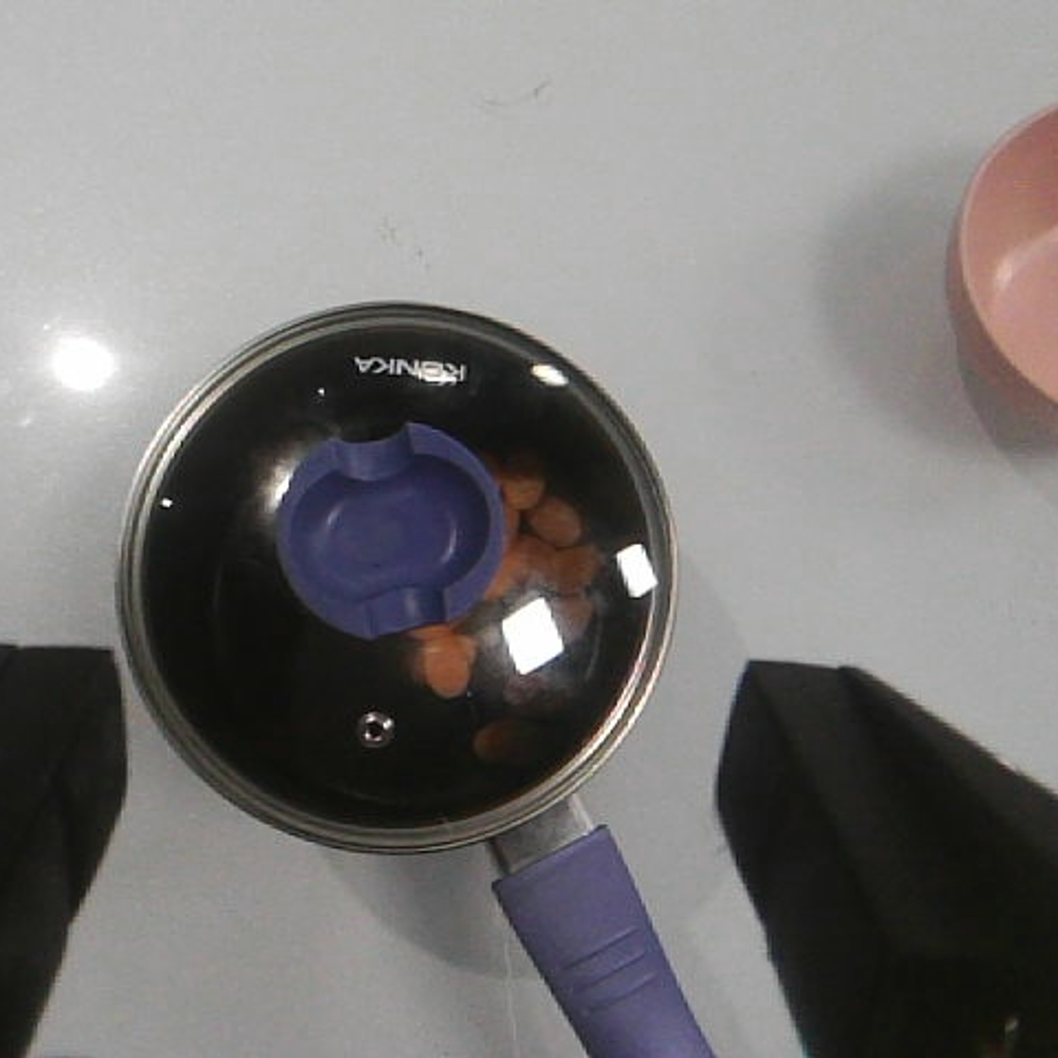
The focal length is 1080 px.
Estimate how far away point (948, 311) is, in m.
0.409
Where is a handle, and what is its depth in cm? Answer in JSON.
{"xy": [574, 904], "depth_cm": 31.1}
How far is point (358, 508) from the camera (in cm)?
28.3
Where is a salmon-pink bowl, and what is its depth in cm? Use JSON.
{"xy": [1034, 254], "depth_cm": 43.9}
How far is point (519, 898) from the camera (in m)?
0.317
